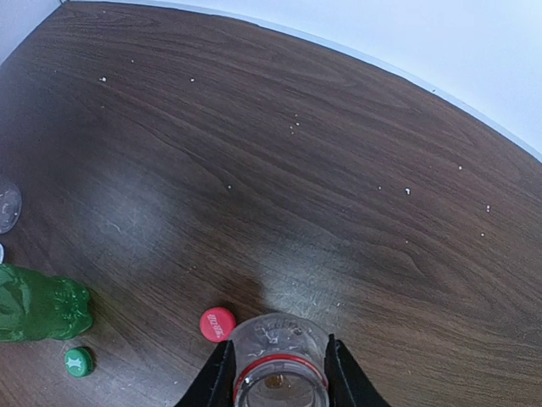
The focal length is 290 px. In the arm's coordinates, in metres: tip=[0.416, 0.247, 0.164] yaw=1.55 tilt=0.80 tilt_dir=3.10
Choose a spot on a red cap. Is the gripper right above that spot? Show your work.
Red cap: pixel (217, 322)
Spot straight below the gripper: (279, 351)
Error right in the picture ≈ -0.049 m
Error up in the picture ≈ 0.008 m
Picture right, in the arm's axes = (cos(yaw), sin(yaw)) = (cos(1.55), sin(1.55)) = (0.021, 1.000)
Picture up, in the arm's axes = (-sin(yaw), cos(yaw)) = (-1.000, 0.021)
Move = error right · picture right + error up · picture up = -0.049 · (0.021, 1.000) + 0.008 · (-1.000, 0.021) = (-0.009, -0.049) m
Target = tip + move = (0.416, 0.247) + (-0.009, -0.049) = (0.407, 0.198) m
Distance to move = √((-0.009)² + (-0.049)²) = 0.050 m
Lined up (within 0.02 m)? 0.050 ≥ 0.02, so no
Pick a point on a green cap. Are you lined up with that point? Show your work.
Green cap: pixel (78, 359)
Spot straight below the gripper: (279, 351)
Error right in the picture ≈ -0.189 m
Error up in the picture ≈ -0.045 m
Picture right, in the arm's axes = (cos(yaw), sin(yaw)) = (cos(1.55), sin(1.55)) = (0.021, 1.000)
Picture up, in the arm's axes = (-sin(yaw), cos(yaw)) = (-1.000, 0.021)
Move = error right · picture right + error up · picture up = -0.189 · (0.021, 1.000) + (-0.045) · (-1.000, 0.021) = (0.041, -0.190) m
Target = tip + move = (0.416, 0.247) + (0.041, -0.190) = (0.457, 0.057) m
Distance to move = √(0.041² + (-0.190)²) = 0.194 m
Lined up (within 0.02 m)? 0.194 ≥ 0.02, so no
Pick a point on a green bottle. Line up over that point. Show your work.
Green bottle: pixel (42, 307)
Spot straight below the gripper: (279, 351)
Error right in the picture ≈ -0.175 m
Error up in the picture ≈ 0.004 m
Picture right, in the arm's axes = (cos(yaw), sin(yaw)) = (cos(1.55), sin(1.55)) = (0.021, 1.000)
Picture up, in the arm's axes = (-sin(yaw), cos(yaw)) = (-1.000, 0.021)
Move = error right · picture right + error up · picture up = -0.175 · (0.021, 1.000) + 0.004 · (-1.000, 0.021) = (-0.008, -0.175) m
Target = tip + move = (0.416, 0.247) + (-0.008, -0.175) = (0.408, 0.072) m
Distance to move = √((-0.008)² + (-0.175)²) = 0.175 m
Lined up before moving (within 0.02 m)? 0.175 ≥ 0.02, so no
